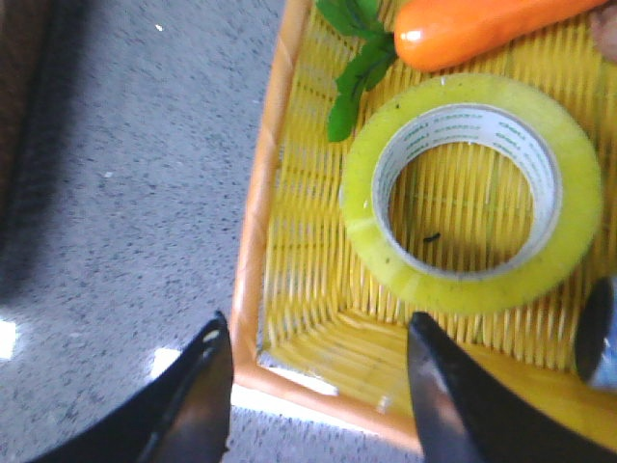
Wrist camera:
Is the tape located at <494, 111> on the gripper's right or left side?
right
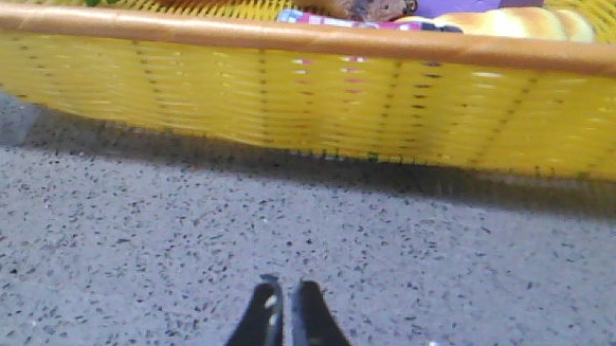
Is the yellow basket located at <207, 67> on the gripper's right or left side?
left
